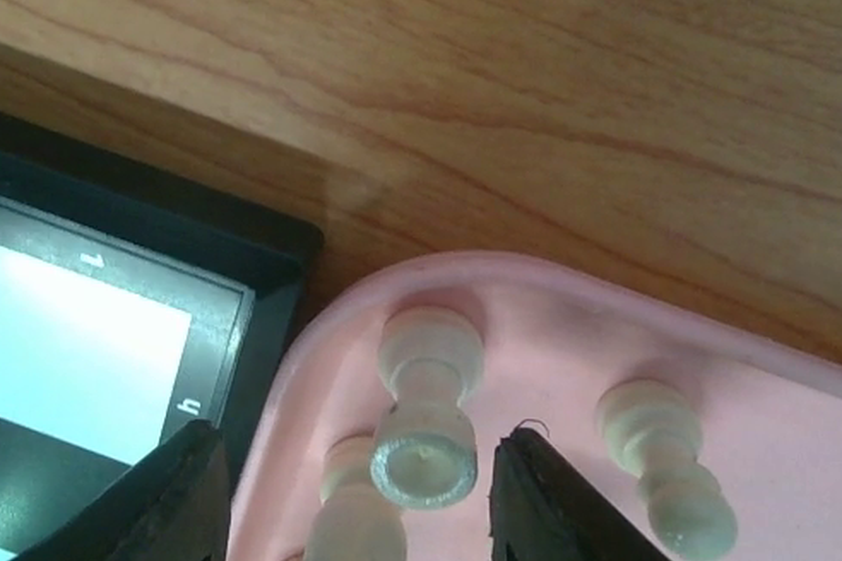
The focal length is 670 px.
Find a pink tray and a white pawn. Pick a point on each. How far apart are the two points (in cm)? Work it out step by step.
Pink tray: pixel (805, 448), depth ≈ 11.1 cm
White pawn: pixel (652, 431), depth ≈ 10.3 cm
Offset across the image ≈ 3.0 cm
Depth offset = 11.1 - 10.3 = 0.8 cm
Total distance = √(offset across the image² + depth offset²) = √(3.0² + 0.8²) = 3.1 cm
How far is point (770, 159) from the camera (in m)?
0.097
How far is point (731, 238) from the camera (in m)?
0.102
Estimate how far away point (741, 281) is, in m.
0.104
